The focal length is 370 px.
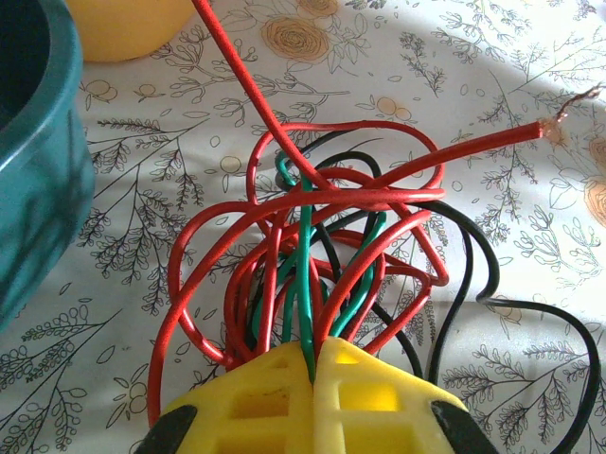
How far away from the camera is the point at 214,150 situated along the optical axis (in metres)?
0.161

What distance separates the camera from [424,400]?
0.063 metres

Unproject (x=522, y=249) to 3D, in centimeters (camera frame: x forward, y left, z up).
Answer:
(17.4, -10.3, -1.0)

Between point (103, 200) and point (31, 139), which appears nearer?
point (31, 139)

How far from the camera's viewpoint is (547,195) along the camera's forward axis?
19.5cm

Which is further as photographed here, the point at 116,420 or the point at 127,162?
the point at 127,162

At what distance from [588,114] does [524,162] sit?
81 mm

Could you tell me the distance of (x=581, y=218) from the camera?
7.58 inches

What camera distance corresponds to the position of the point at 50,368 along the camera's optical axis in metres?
0.112

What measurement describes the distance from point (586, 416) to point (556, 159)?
138 millimetres

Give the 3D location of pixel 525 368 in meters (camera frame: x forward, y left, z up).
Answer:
(0.147, -0.088, -0.057)

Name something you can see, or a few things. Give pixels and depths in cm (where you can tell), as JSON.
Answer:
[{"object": "cables", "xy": [321, 246]}, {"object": "green cable", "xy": [305, 284]}, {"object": "teal tray", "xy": [38, 169], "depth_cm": 8.9}]

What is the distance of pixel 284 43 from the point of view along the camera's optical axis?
0.204 meters

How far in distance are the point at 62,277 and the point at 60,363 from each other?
0.028 m

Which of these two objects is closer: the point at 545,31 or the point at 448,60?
the point at 448,60

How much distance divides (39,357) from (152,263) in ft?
0.143

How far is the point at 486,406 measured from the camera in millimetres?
136

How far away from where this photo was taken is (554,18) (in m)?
0.287
